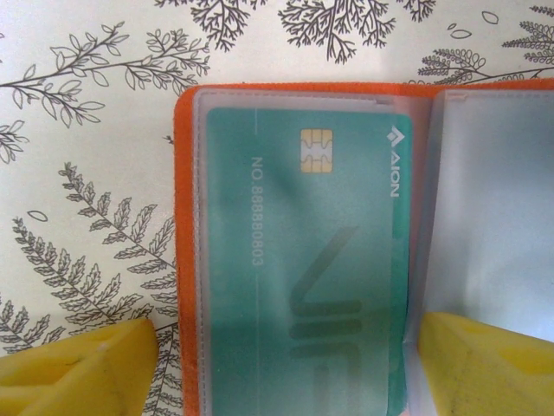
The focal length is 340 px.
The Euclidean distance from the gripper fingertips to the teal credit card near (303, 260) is 23 millimetres.
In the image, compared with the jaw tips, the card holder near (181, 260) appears higher.
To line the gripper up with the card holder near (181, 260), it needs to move 28 millimetres to the left.
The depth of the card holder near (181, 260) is 90 millimetres.
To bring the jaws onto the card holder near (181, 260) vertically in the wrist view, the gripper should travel 20 millimetres up.
